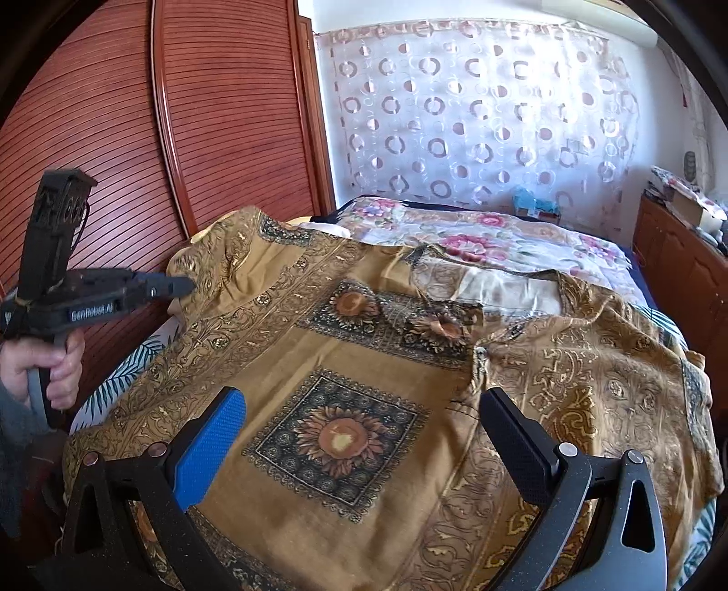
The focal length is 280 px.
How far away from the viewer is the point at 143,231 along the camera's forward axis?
0.623m

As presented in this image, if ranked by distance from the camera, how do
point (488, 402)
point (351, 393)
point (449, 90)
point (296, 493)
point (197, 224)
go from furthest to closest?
1. point (449, 90)
2. point (197, 224)
3. point (351, 393)
4. point (296, 493)
5. point (488, 402)

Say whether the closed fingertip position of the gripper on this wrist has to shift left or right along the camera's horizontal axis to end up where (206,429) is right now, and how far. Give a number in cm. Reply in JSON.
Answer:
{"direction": "left", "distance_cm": 5.1}

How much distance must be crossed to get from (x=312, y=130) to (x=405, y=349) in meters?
1.246

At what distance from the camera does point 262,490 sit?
0.161 meters

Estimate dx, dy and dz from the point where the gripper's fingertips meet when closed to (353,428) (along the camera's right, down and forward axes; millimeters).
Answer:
(-7, 52, 71)

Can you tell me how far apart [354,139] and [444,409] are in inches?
85.99

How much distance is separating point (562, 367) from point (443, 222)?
1114mm

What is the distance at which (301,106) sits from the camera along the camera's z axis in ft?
3.303

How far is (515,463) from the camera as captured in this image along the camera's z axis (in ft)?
0.233

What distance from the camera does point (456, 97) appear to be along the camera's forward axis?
1.383 meters

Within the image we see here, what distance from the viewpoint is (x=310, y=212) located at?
129.6 centimetres

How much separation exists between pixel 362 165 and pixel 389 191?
0.298m

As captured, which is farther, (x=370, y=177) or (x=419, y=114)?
(x=370, y=177)

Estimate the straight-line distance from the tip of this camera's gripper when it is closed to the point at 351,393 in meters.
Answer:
0.103

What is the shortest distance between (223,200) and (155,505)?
1000 millimetres

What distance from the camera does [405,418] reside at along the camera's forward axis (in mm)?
202

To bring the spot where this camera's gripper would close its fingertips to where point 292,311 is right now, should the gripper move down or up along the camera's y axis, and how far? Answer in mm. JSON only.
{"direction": "up", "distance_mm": 37}

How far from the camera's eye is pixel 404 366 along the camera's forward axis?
0.243 meters

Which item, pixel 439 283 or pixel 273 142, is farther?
pixel 273 142

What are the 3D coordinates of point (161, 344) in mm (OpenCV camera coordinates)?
(-267, 44, 307)

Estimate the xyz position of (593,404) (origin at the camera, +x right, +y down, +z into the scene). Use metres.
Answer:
(0.188, 0.076, 0.162)

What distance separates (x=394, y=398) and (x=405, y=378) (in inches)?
0.84

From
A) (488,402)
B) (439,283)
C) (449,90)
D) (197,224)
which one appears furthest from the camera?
(449,90)

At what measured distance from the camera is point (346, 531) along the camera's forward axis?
136 mm

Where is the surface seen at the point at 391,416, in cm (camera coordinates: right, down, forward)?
(2.3, 8.1, 20.5)

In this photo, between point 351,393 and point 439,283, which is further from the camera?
point 439,283
